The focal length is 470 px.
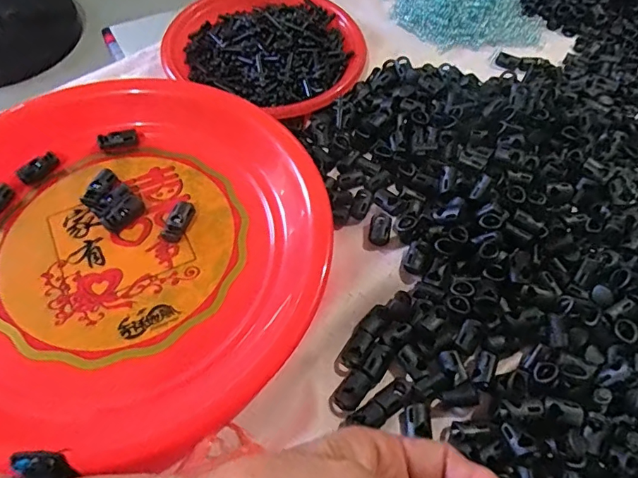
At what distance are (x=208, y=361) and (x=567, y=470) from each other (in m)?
0.194

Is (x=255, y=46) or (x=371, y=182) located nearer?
(x=371, y=182)

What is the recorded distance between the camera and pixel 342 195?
1.060 feet

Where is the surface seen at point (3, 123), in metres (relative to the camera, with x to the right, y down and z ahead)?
(-0.218, -0.081, 0.328)

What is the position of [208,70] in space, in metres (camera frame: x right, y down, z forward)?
(-0.090, -0.139, 0.382)

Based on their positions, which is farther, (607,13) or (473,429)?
(607,13)

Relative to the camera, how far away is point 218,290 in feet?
0.967

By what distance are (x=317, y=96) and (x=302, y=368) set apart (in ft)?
0.679

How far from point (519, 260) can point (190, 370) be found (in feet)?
0.666

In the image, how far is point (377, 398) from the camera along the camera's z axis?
0.263 meters

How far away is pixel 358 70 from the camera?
0.378m

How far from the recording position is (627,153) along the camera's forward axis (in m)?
0.346

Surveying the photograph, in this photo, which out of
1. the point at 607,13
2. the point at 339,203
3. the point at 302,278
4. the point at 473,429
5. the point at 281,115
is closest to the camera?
the point at 473,429

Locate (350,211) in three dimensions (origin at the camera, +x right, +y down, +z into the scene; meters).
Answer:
(0.022, -0.019, 0.324)

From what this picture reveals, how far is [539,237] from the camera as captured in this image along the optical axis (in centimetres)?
30.4

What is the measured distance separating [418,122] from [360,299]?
0.145m

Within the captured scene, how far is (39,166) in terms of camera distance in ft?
1.075

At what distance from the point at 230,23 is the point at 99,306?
260mm

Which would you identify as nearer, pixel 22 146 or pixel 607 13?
pixel 22 146

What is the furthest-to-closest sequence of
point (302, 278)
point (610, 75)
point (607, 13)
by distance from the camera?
1. point (607, 13)
2. point (610, 75)
3. point (302, 278)

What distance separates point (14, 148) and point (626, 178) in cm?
43.2

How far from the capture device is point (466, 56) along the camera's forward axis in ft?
1.387

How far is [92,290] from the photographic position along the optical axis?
28.8 centimetres
